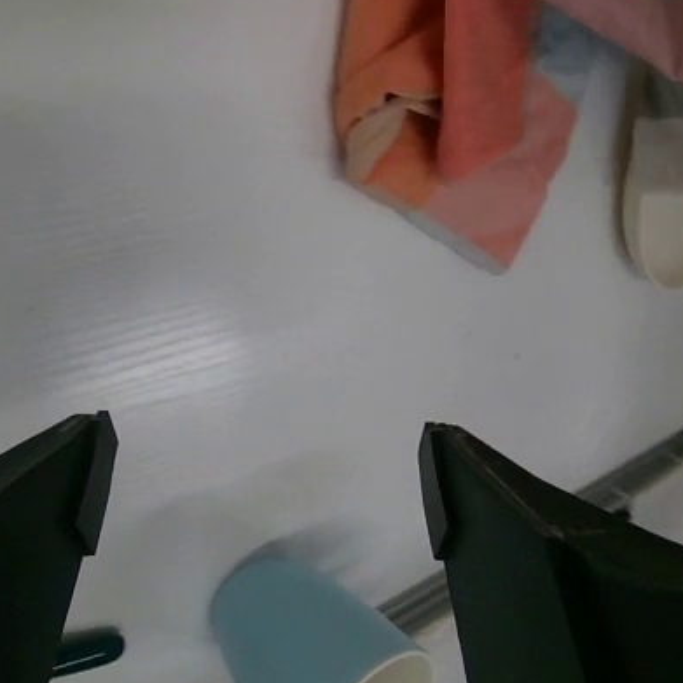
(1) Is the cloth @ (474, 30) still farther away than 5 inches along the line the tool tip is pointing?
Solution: Yes.
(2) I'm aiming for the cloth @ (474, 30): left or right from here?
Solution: Right.
